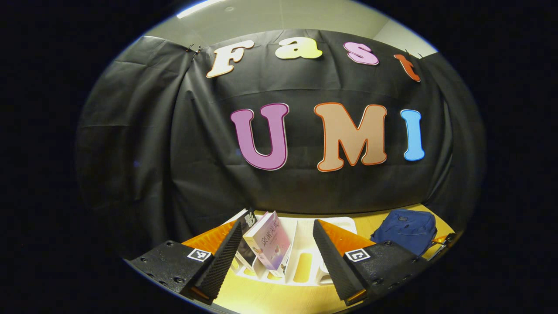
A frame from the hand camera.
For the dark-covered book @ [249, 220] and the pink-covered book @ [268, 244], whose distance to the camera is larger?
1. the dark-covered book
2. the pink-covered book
1
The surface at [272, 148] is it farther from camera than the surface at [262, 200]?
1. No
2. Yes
1
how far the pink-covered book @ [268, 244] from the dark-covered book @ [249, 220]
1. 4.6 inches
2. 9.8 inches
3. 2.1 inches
1
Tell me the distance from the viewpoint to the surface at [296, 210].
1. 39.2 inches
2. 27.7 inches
2
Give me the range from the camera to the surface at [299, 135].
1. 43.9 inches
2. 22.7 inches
2
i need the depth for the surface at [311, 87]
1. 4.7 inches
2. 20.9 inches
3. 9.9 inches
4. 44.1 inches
2
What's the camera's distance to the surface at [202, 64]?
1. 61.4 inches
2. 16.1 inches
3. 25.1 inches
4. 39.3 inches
3
